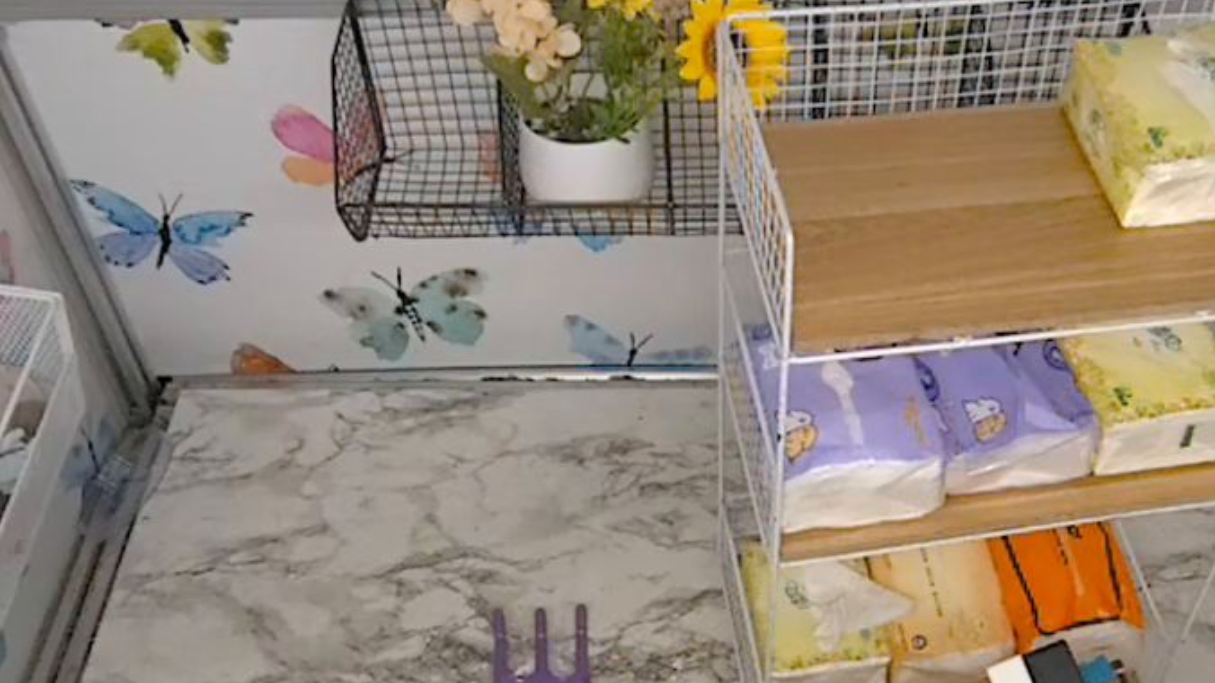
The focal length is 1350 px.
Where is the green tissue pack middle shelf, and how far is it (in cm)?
(1181, 398), 80.2 cm
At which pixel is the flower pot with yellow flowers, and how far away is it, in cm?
(577, 51), 86.7 cm
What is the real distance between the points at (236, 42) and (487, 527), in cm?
41.9
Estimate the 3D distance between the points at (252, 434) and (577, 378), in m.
0.296
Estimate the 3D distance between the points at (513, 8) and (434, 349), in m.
0.459
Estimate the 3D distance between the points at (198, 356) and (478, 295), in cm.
26.9
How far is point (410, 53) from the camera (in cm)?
97.2
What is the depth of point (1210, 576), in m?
1.095
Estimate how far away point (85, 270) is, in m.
1.139
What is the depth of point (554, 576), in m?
1.106
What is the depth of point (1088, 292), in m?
0.704
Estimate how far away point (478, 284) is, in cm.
120.2
